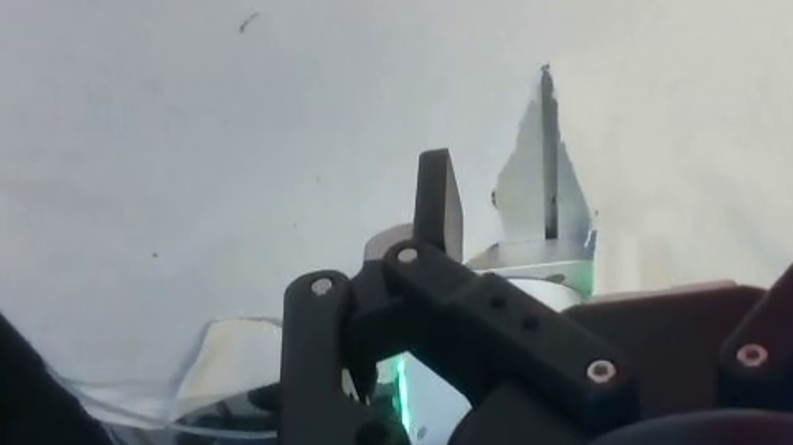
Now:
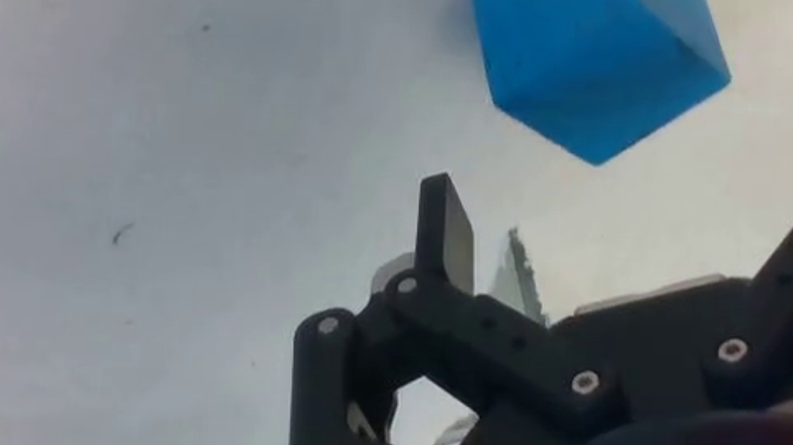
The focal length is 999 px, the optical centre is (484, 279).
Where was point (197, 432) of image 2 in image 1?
[256, 250]
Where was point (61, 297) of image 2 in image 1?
[185, 81]
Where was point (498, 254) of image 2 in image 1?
[531, 88]
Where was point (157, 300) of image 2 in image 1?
[258, 97]
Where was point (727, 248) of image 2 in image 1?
[712, 108]
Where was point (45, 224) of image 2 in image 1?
[192, 4]
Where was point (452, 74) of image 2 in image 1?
out of view
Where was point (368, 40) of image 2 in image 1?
out of view
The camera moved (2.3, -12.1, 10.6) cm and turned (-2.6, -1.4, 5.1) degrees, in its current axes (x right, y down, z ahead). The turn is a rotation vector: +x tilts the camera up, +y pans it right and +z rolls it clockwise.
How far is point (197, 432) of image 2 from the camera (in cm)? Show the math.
In image 1: (256, 250)
Lens distortion: small
With the camera's turn undone = (256, 250) rotated by (2.6, 1.4, -5.1) degrees = (277, 224)
Shift in y = 224 - 432 = -208 px
Pixels from centre = 224 - 279 = -55 px
Depth = (focal length · move down - pixels from centre · move ahead) / shift = (999 · (-12.1) - (-55) · 10.6) / (-208) = (-12087.9 - (-583)) / (-208) = -11504.9 / (-208) = 55.3 cm
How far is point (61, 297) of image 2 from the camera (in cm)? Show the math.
In image 1: (185, 81)
Lens distortion: small
With the camera's turn undone = (185, 81) rotated by (2.6, 1.4, -5.1) degrees = (190, 62)
Shift in y = 62 - 297 = -235 px
Pixels from centre = 62 - 279 = -217 px
Depth = (focal length · move down - pixels from centre · move ahead) / shift = (999 · (-12.1) - (-217) · 10.6) / (-235) = (-12087.9 - (-2300.2)) / (-235) = -9787.7 / (-235) = 41.6 cm
